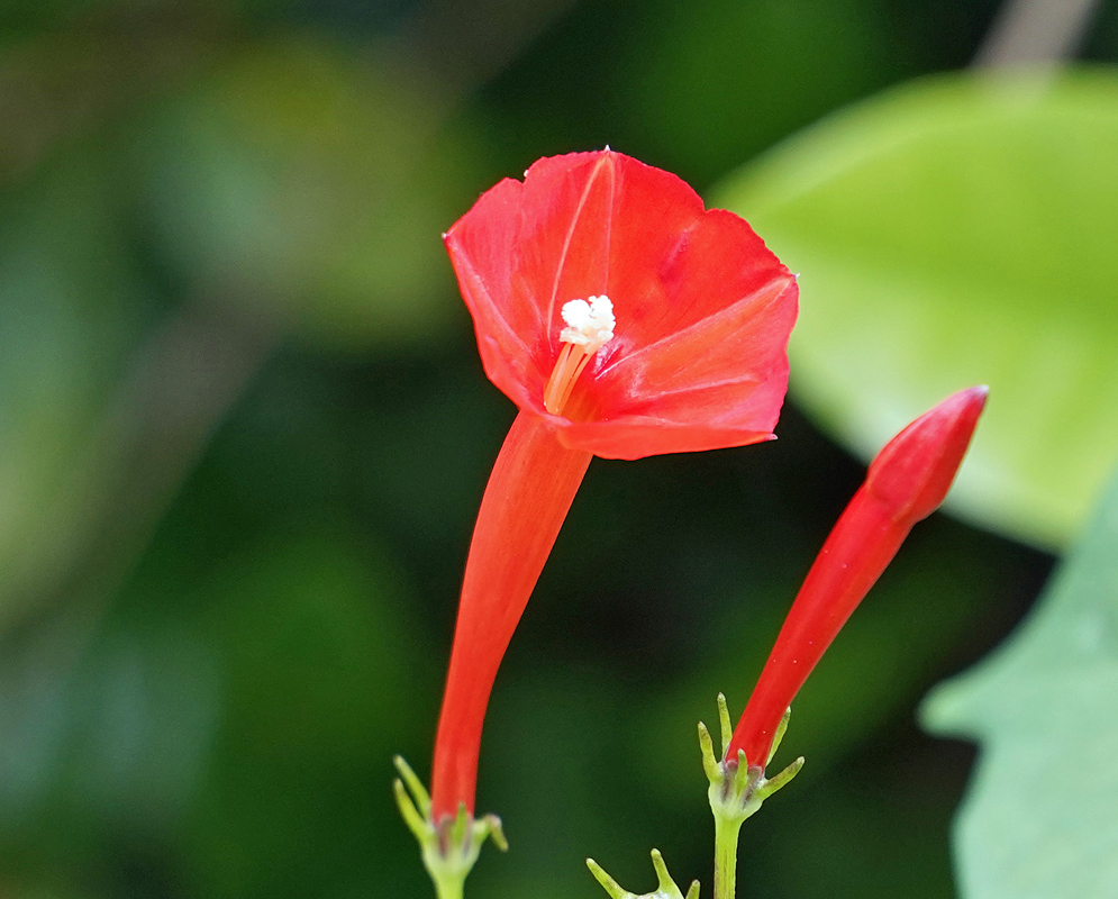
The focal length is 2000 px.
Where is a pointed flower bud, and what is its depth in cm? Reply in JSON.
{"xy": [857, 559], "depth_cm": 11.7}
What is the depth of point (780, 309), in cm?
11.7
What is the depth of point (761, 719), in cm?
11.8
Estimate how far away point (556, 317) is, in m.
0.124
